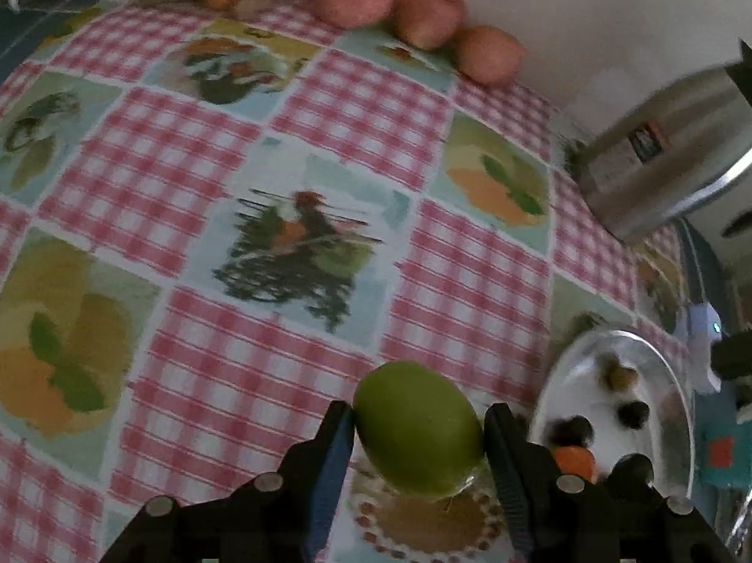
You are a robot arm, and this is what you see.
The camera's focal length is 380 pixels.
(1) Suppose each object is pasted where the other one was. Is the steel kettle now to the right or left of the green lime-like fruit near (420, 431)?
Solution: left
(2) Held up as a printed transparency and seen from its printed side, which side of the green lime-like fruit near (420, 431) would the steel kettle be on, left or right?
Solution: right
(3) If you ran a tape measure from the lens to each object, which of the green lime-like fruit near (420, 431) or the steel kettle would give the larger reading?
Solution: the steel kettle
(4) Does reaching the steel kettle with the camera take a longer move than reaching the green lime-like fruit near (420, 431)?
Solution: yes
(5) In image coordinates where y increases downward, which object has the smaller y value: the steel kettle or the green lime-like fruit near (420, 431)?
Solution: the steel kettle
